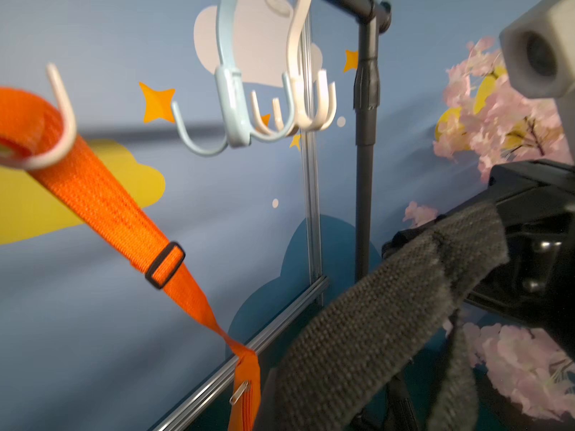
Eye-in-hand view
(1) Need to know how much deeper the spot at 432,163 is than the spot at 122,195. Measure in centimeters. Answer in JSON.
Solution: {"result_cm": 46.6}
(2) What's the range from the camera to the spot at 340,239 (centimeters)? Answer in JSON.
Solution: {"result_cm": 80.1}
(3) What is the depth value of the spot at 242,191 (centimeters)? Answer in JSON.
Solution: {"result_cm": 58.4}
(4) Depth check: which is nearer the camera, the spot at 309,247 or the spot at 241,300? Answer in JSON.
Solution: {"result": "spot at 241,300"}
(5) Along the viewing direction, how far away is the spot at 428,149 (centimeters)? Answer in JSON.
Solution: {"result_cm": 59.4}
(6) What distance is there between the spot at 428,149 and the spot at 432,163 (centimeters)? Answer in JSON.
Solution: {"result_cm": 3.1}
